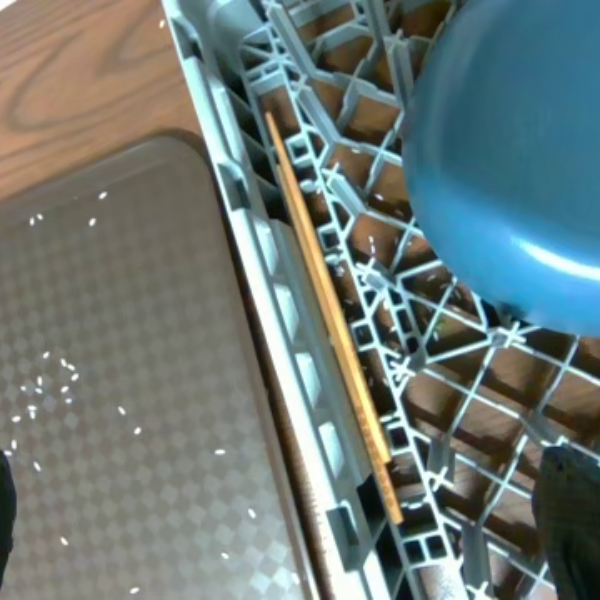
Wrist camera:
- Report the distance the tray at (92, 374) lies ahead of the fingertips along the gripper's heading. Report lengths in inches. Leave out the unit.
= 11.2
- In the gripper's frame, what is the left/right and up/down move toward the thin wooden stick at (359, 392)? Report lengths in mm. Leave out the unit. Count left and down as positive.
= (-48, 119)
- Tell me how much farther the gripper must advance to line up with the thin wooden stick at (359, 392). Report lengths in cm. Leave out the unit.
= 20.5
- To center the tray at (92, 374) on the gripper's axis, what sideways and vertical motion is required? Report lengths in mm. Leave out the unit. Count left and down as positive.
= (146, 158)
